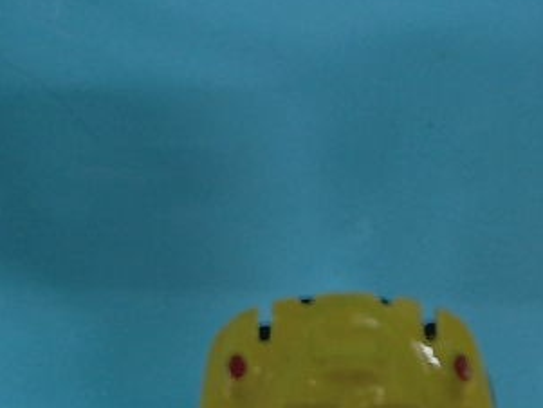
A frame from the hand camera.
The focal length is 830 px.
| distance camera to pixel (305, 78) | 0.181 metres |
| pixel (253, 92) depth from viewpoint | 0.185 metres |
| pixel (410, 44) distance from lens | 0.174 metres |
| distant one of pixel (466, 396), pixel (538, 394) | Pixel (538, 394) |
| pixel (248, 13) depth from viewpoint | 0.175 metres |
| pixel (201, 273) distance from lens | 0.214 metres |
